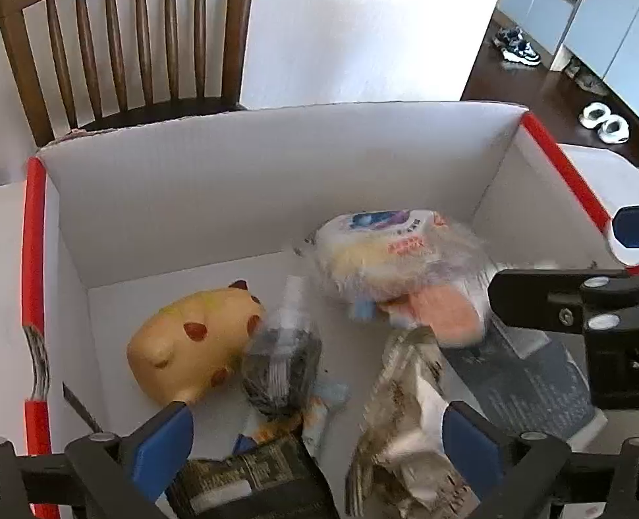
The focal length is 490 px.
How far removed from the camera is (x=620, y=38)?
5.883 feet

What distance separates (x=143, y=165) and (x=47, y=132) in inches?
29.13

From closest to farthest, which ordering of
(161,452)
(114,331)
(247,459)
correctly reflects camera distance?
(161,452) → (247,459) → (114,331)

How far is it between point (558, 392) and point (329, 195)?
16.7 centimetres

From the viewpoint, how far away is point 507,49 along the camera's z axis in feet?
7.271

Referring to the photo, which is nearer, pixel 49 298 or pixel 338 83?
pixel 49 298

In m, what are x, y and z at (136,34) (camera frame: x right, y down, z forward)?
(-0.334, -0.419, 0.798)

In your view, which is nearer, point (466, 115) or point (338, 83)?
point (466, 115)

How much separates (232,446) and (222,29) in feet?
2.726

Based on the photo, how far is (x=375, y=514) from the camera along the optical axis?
8.25 inches

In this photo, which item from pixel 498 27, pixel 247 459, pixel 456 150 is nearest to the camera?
pixel 247 459

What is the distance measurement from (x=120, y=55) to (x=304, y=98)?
0.450 m

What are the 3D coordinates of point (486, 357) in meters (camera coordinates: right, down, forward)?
(0.087, 0.050, 0.243)

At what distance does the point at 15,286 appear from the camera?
0.884 ft

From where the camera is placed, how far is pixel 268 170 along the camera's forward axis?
254 mm

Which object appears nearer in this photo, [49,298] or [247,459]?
[49,298]

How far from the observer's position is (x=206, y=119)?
0.218 m

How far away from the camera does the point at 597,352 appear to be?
8.6 centimetres

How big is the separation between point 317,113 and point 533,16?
2.686 meters

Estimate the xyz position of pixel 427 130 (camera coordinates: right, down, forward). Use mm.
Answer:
(60, -73, 267)

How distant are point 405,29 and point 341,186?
915 mm

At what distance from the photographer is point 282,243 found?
0.306m

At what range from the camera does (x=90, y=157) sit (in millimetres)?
207
